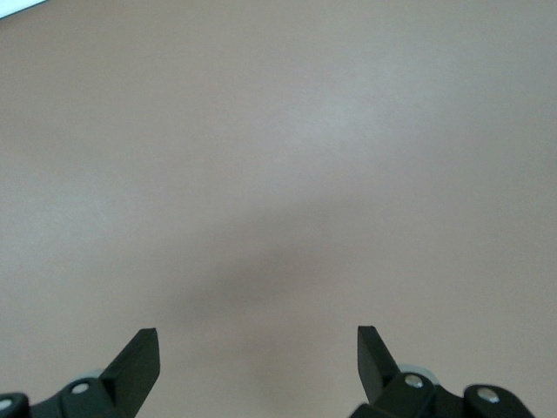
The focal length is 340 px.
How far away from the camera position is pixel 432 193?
556 mm

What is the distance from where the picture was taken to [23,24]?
567 mm

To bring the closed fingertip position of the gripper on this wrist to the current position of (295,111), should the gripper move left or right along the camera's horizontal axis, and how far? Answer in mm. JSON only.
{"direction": "right", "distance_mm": 35}

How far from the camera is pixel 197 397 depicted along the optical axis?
2.091 feet

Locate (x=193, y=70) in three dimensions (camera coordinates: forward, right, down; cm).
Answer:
(55.7, -14.4, -23.3)

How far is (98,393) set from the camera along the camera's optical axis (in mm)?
103

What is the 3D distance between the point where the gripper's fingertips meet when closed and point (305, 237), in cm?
42.2

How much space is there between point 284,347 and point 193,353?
17.1 cm

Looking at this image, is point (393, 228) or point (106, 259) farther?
point (106, 259)

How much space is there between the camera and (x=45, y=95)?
1.906 ft

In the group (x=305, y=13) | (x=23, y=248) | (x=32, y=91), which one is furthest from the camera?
(x=23, y=248)

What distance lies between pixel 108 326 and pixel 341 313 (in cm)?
43.6

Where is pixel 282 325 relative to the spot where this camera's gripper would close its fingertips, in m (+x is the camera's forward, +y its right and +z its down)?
(0.443, 0.014, 0.147)

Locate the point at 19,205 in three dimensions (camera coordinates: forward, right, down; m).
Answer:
(0.612, -0.479, -0.008)

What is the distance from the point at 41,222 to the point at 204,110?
0.368 metres

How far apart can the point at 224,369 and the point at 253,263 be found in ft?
0.704

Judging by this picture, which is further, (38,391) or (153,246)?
(38,391)

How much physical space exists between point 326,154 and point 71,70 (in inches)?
18.06

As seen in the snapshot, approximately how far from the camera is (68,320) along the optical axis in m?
0.635

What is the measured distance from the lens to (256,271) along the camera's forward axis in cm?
59.7

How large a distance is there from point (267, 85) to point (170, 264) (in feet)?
1.164

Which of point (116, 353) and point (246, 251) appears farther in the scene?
point (116, 353)

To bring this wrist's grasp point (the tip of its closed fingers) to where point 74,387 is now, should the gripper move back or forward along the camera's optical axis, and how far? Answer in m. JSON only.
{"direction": "back", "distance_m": 0.061}

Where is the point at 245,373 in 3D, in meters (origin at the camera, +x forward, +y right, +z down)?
(0.624, -0.064, 0.303)

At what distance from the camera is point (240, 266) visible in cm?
59.8

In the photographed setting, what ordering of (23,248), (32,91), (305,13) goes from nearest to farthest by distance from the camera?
(305,13) → (32,91) → (23,248)

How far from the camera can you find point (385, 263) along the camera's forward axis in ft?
1.893
